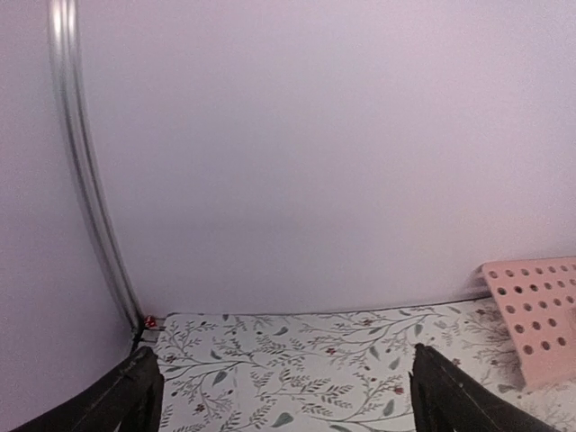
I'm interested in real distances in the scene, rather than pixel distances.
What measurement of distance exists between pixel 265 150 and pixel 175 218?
173 millimetres

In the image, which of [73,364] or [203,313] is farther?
[203,313]

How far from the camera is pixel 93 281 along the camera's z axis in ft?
1.373

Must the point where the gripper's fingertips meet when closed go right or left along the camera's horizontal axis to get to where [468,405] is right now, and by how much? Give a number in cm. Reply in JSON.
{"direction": "right", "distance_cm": 4.5}

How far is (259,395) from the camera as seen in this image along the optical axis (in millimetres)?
388

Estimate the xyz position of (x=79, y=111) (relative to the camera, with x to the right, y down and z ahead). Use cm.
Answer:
(-29.1, -14.3, 35.2)

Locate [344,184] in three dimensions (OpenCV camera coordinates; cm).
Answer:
(8.4, -3.9, 43.0)

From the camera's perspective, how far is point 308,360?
445 mm

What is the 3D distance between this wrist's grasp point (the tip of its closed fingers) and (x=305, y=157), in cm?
34.3

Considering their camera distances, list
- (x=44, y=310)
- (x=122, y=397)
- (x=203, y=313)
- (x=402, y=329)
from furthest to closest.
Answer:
1. (x=203, y=313)
2. (x=402, y=329)
3. (x=44, y=310)
4. (x=122, y=397)

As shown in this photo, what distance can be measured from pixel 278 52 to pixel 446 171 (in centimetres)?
30.0

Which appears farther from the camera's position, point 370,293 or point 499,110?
point 370,293

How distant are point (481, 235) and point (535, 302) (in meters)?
0.174

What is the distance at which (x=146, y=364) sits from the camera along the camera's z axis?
82mm

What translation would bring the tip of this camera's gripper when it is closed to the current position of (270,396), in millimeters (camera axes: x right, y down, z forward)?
(-22, 213, 292)

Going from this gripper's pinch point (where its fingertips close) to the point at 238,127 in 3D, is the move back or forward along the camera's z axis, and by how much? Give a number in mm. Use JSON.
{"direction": "forward", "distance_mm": 296}

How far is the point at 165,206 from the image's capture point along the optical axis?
0.436m

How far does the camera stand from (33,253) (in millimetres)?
288

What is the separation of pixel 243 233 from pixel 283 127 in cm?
17.0

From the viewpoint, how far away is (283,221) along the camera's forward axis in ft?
1.490

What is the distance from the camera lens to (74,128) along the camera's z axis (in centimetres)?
35.2

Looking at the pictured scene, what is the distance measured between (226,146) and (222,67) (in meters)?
0.105

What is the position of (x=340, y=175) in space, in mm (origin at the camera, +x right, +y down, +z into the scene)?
(78, -50, 425)

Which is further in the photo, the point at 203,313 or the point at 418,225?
the point at 203,313

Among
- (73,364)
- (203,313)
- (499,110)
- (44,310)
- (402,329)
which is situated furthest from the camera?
(203,313)

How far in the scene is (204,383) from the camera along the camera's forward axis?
40.2 centimetres

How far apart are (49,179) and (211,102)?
245mm
